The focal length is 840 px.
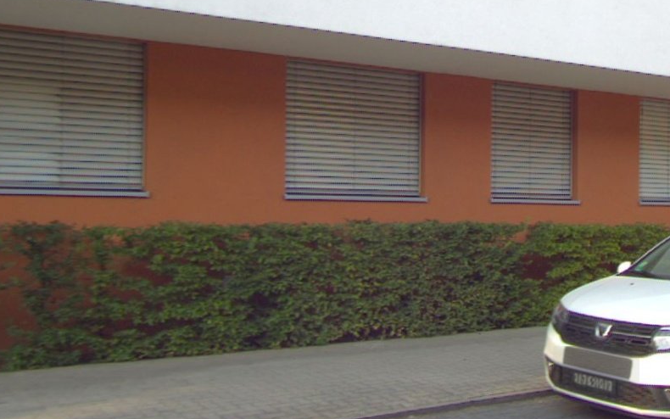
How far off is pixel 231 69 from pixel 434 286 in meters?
3.34

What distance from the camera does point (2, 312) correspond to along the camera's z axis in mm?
8329

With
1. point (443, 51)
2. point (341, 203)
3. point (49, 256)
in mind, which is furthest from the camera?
point (341, 203)

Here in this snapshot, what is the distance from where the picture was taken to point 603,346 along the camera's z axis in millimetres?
5893

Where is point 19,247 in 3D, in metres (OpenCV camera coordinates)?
(-3.03, 0.35, 8.29)

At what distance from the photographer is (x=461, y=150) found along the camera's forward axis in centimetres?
1082

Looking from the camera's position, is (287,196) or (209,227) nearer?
(209,227)

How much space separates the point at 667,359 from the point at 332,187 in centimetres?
525

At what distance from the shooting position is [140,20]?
8061 millimetres

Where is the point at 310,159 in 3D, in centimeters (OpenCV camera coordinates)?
(-28, -57, 992)

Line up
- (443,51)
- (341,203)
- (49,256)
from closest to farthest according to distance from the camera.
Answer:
(49,256), (443,51), (341,203)

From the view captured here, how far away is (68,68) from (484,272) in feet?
17.0

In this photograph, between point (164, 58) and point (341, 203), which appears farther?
point (341, 203)

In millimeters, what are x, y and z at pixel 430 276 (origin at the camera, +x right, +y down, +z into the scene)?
(1222, 815, 10560)

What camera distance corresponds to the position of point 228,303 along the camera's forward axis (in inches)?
341

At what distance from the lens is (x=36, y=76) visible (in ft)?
28.1

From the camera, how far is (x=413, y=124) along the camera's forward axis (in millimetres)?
10583

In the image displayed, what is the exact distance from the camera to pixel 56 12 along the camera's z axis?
7.77m

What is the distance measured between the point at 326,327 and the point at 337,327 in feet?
0.63

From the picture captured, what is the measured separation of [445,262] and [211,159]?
2.94 m

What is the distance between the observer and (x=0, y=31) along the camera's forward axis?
836 cm

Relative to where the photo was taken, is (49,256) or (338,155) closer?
(49,256)

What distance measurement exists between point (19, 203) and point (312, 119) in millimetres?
3382
